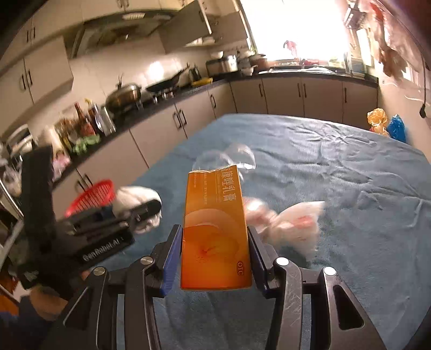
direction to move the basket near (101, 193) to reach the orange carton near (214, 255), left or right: right
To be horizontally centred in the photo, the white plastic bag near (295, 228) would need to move left.
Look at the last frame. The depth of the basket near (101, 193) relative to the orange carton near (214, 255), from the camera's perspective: farther.
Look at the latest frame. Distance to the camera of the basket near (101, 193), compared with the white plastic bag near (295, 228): farther.
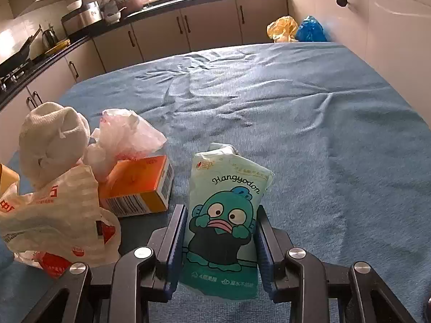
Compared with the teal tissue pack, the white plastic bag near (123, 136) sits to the left in the photo.
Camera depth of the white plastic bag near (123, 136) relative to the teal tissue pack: farther.
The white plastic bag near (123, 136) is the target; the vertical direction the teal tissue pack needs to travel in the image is up.
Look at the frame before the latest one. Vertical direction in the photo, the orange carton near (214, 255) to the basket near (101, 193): up.
